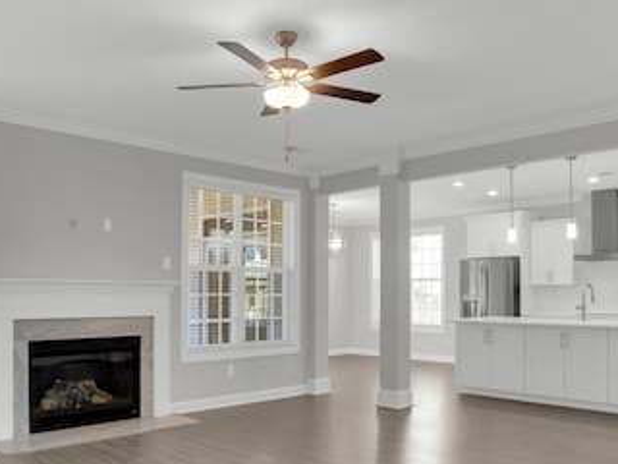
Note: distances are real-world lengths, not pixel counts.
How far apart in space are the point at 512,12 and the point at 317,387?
5106 millimetres

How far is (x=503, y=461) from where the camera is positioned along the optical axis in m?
4.40

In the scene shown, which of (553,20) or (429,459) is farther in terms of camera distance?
(429,459)

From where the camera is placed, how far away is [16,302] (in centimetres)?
503

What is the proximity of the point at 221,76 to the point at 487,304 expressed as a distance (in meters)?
6.73

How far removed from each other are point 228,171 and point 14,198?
2358 millimetres

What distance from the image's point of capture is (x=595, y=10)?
11.3ft

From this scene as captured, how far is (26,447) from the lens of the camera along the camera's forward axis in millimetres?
4629

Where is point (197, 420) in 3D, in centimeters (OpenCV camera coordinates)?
(-110, 186, 575)

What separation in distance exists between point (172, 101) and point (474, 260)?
6.48 m

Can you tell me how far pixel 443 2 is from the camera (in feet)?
11.0

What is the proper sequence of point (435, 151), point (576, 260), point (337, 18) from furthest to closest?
point (576, 260), point (435, 151), point (337, 18)

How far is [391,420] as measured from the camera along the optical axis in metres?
5.82

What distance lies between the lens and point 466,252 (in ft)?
35.1

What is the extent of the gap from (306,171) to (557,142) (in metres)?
3.02

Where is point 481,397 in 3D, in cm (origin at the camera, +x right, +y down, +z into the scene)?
(211, 204, 723)

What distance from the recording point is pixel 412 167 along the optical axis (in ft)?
21.6

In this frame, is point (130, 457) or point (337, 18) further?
point (130, 457)

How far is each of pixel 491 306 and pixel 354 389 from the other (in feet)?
10.1

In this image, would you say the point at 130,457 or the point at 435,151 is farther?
the point at 435,151

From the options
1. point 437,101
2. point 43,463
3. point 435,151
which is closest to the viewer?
point 43,463

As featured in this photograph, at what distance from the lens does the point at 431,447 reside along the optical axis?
15.7 ft

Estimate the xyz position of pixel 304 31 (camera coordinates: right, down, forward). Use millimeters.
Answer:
(-32, -1154, 3645)
